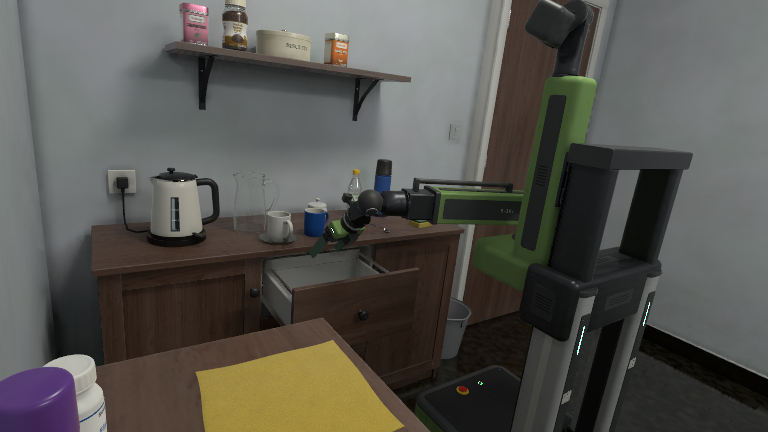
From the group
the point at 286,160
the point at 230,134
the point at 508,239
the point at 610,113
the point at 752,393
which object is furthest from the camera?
the point at 610,113

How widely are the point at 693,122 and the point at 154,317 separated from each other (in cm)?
291.7

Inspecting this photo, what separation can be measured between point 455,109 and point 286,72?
3.144 ft

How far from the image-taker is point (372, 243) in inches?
64.61

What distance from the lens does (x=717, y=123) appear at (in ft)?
7.794

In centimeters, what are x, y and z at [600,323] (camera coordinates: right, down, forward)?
(58.6, 29.1, 113.7)

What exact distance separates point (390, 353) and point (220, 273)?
89.2 cm

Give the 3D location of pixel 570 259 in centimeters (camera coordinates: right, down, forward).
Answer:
(46.6, 10.9, 104.9)

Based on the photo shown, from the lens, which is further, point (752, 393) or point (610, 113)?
point (610, 113)

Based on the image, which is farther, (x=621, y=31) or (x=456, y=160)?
(x=621, y=31)

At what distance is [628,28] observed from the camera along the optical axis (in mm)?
2735

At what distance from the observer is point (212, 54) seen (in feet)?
4.449

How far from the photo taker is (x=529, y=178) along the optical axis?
112.8cm

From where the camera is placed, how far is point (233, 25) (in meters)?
1.368

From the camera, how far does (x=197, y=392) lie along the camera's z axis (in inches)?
20.26

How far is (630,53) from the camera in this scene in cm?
273.4

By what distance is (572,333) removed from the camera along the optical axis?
105.6cm

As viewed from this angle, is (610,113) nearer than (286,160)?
No

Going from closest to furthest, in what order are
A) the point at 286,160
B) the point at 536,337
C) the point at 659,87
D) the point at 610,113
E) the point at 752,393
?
the point at 536,337 → the point at 286,160 → the point at 752,393 → the point at 659,87 → the point at 610,113

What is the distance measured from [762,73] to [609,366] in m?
1.970

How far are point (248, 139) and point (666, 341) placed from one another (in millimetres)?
2747

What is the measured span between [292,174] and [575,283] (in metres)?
1.248

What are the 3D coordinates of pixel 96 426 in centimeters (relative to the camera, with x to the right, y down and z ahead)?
(-27.4, 20.0, 40.0)
